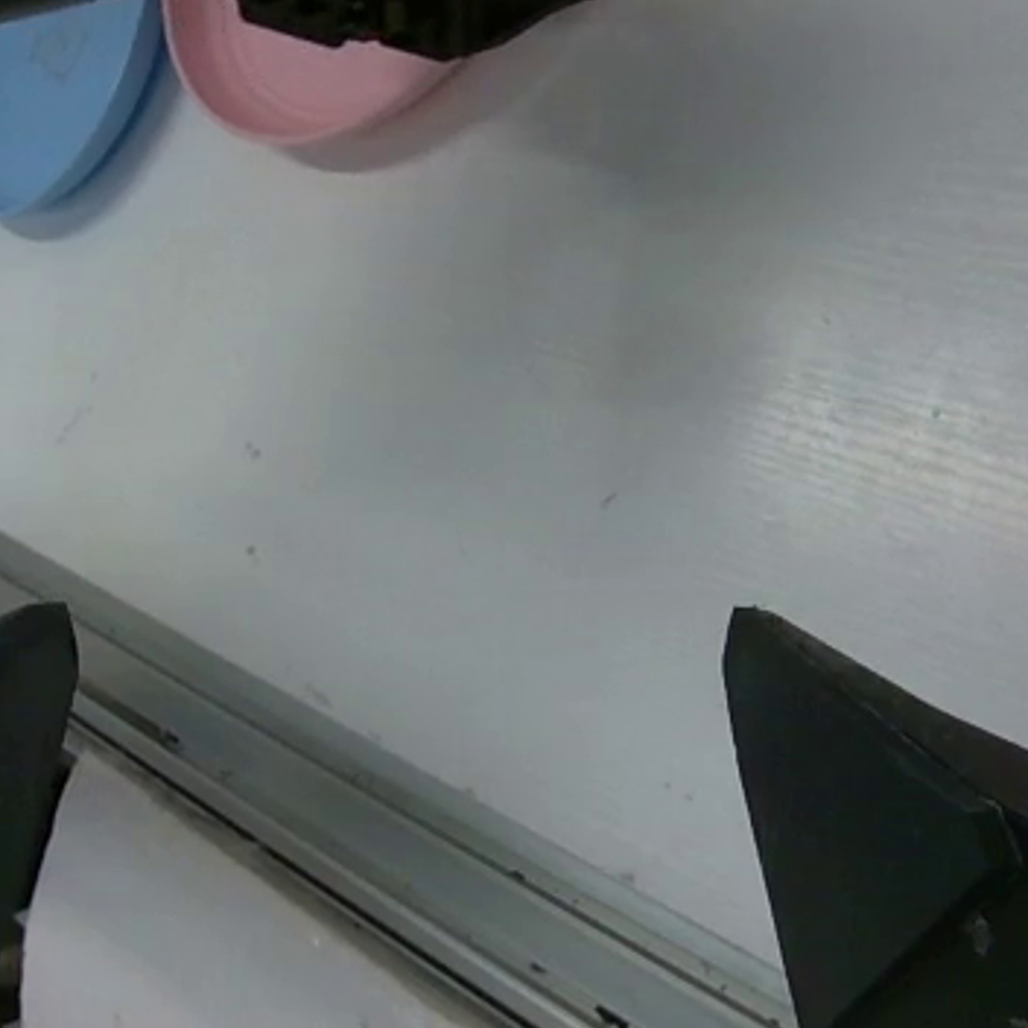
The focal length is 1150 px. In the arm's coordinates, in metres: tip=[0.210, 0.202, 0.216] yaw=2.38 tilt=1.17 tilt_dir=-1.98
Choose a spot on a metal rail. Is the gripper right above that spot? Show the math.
Metal rail: at (354, 804)
Spot straight below the gripper: (895, 663)
Error right in the picture: about -0.198 m
Error up in the picture: about -0.048 m
Picture right, in the arm's axes = (cos(yaw), sin(yaw)) = (cos(2.38), sin(2.38)) = (-0.724, 0.690)
Picture up, in the arm's axes = (-sin(yaw), cos(yaw)) = (-0.690, -0.724)
Move = error right * picture right + error up * picture up = -0.198 * (-0.724, 0.690) + (-0.048) * (-0.690, -0.724) = (0.176, -0.102) m
Goal = tip + move = (0.210, 0.202) + (0.176, -0.102) = (0.386, 0.100) m
Length of the move = sqrt(0.176^2 + (-0.102)^2) = 0.203 m
Lined up (within 0.02 m)? 0.203 >= 0.02, so no
